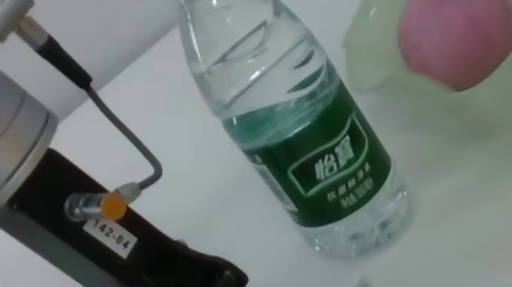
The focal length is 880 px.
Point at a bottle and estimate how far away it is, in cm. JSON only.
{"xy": [264, 76], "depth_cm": 38.8}
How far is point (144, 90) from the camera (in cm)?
80.4
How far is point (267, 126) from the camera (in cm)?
39.6
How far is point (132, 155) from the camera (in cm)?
69.9
